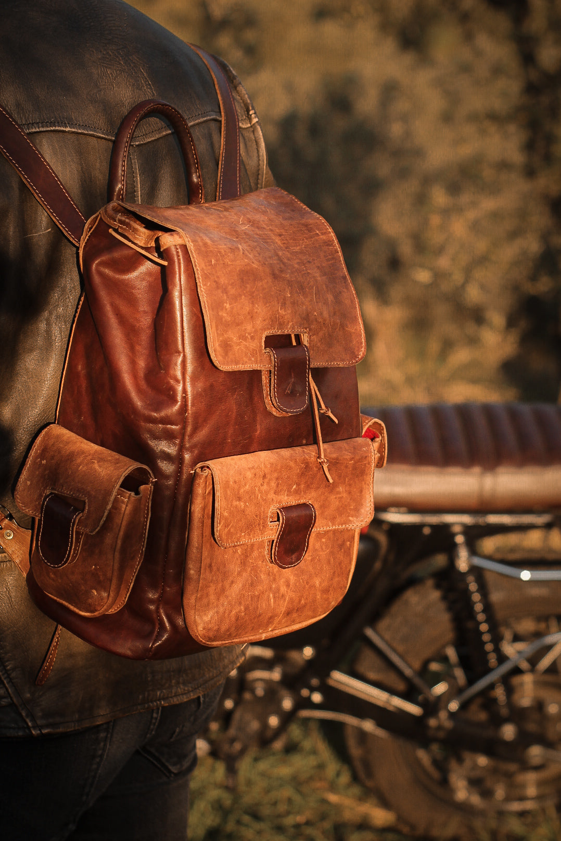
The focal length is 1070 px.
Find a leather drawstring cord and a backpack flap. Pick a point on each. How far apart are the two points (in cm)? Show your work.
Leather drawstring cord: pixel (316, 424), depth ≈ 90.1 cm
Backpack flap: pixel (267, 288), depth ≈ 86.4 cm
Gap in the image plane ≈ 11.7 cm
Depth gap = 90.1 - 86.4 = 3.7 cm
Distance = √(gap in the image plane² + depth gap²) = √(11.7² + 3.7²) = 12.3 cm
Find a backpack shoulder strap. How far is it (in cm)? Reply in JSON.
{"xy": [228, 129], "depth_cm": 95.4}
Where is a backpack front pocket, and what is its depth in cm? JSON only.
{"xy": [272, 539], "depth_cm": 89.8}
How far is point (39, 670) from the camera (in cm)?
88.4
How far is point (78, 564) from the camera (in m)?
0.851
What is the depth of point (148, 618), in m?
0.861
